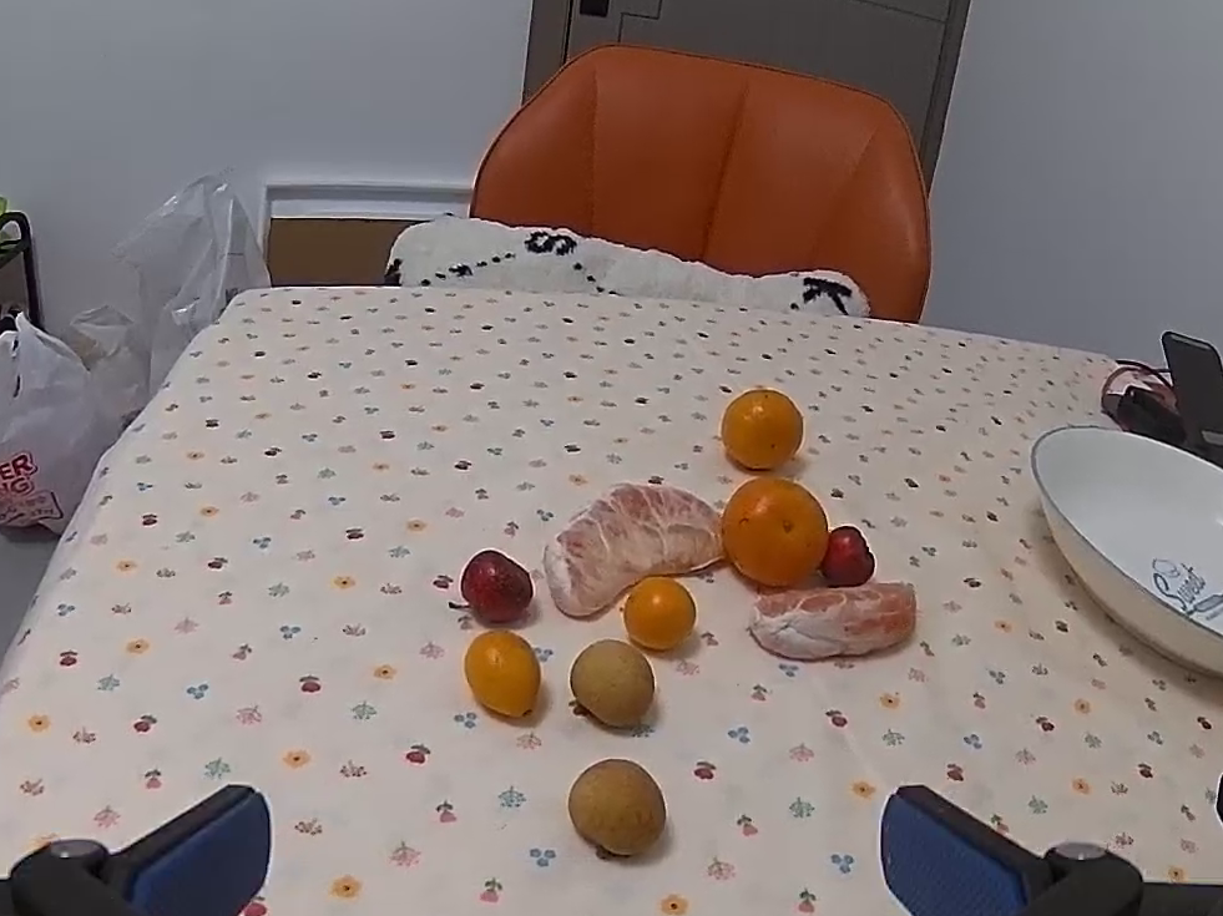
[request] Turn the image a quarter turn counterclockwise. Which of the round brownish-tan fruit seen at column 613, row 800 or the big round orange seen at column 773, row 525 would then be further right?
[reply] the round brownish-tan fruit
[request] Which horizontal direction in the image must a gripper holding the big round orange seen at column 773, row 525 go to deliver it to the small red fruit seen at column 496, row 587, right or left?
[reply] left
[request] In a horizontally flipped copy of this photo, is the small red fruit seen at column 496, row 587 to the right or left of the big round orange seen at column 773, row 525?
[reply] right
